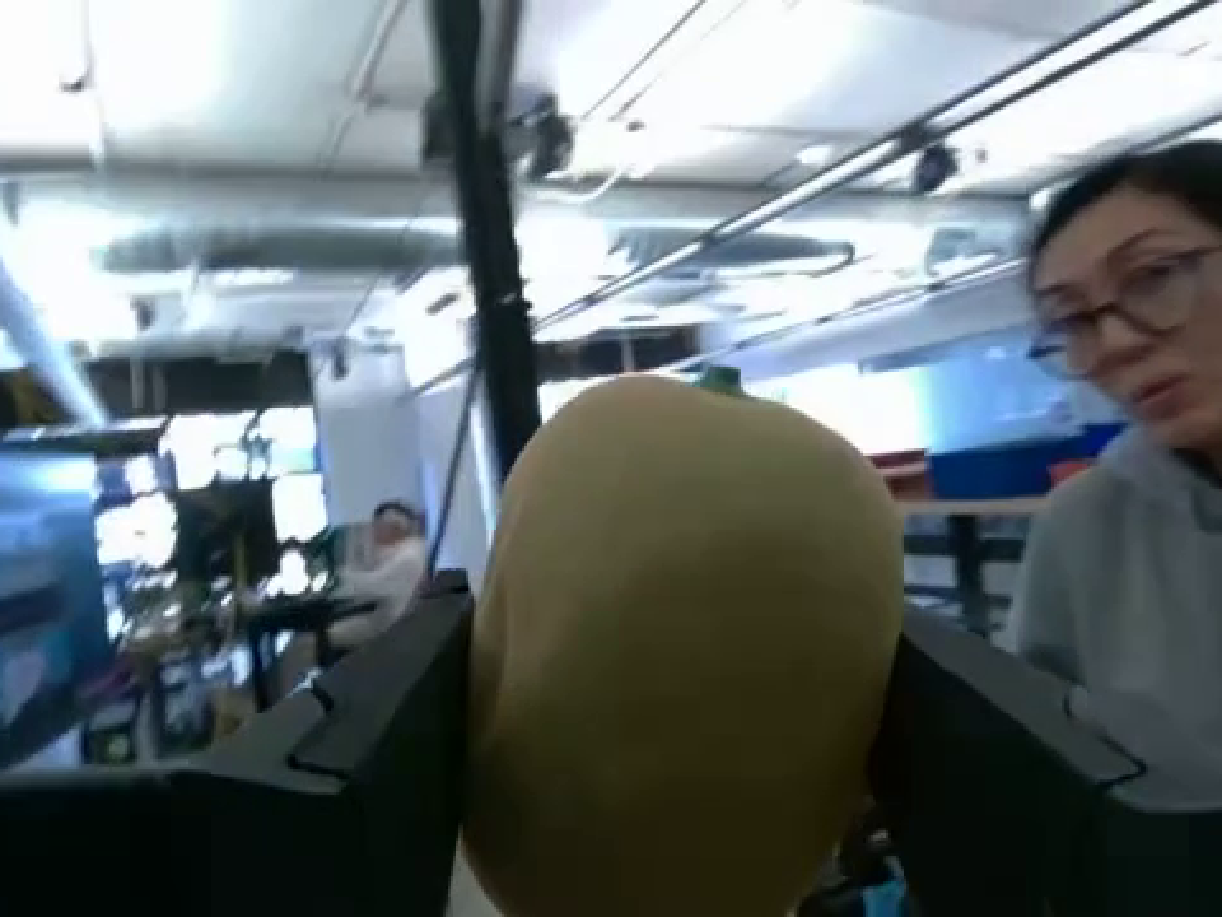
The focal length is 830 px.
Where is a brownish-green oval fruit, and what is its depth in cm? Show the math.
Location: (688, 615)
Edge pixels: (475, 643), (892, 657)
Apparent size = sqrt((892 - 475)^2 + (657 - 643)^2) = 417 px
Physical size: about 4.4 cm
Depth = focal length * physical size / apparent size = 830 * 4.4 / 417 = 8.8 cm
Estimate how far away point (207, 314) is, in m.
4.606
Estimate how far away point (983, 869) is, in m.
0.074
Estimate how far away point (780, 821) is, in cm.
8.6
